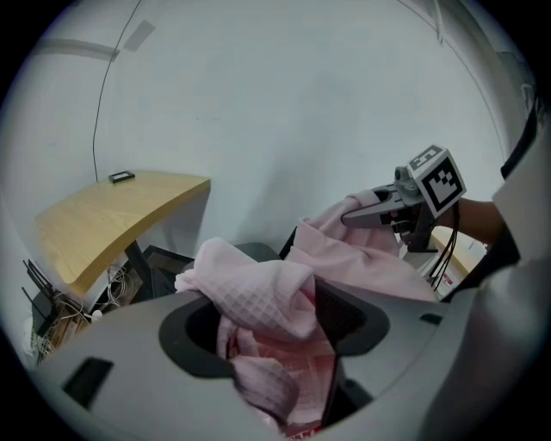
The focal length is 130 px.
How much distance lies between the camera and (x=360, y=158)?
1.681 ft

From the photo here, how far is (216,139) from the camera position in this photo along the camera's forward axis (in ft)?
1.675

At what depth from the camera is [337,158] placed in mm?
526

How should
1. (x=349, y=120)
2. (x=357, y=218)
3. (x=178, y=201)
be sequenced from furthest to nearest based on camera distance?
(x=349, y=120), (x=178, y=201), (x=357, y=218)

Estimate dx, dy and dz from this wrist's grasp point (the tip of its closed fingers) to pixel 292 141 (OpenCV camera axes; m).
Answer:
(0.063, -0.390, 0.398)

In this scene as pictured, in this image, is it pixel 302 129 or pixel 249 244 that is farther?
pixel 249 244

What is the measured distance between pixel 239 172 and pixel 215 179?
137 millimetres

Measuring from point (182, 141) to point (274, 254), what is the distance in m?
0.750

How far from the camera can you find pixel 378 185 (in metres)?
0.560

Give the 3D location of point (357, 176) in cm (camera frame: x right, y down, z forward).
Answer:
(39.9, -21.2, 55.4)

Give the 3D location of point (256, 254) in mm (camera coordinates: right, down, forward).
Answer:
(-96, 171, 616)

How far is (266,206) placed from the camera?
2.202ft

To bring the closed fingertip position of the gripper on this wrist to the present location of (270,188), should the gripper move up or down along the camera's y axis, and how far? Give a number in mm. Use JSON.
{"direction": "up", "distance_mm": 207}

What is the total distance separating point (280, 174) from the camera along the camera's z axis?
584 mm

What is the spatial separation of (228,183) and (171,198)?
30.7 cm

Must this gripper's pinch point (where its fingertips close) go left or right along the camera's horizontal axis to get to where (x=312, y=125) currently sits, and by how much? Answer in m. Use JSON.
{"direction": "right", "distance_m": 0.144}

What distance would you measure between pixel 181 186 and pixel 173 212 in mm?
418

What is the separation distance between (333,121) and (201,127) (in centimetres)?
59.4

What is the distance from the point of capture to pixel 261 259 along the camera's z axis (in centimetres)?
59.6

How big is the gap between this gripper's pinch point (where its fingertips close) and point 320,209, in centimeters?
60.0

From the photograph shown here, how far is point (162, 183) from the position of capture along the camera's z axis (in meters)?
0.449

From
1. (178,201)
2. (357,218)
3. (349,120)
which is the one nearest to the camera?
(357,218)

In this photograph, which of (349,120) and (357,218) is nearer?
(357,218)

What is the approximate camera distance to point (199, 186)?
519 mm

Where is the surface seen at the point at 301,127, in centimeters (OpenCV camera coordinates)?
(10.9, -39.0, 47.3)

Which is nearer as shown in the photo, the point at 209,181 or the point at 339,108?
the point at 339,108

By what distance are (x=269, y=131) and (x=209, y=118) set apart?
283 millimetres
